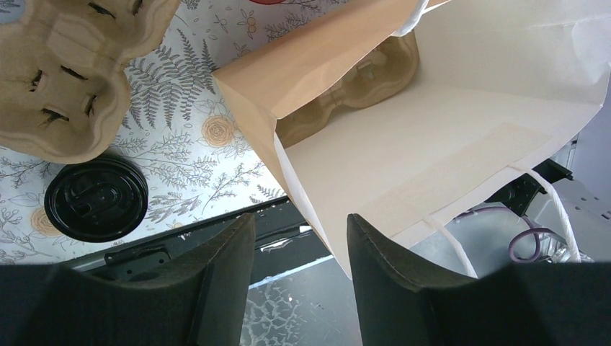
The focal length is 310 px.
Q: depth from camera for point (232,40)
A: 359 mm
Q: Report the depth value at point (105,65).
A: 270 mm
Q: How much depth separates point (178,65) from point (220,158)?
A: 53 mm
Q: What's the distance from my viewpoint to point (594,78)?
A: 210 mm
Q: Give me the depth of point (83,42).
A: 254 mm
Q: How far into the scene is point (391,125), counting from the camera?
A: 315 mm
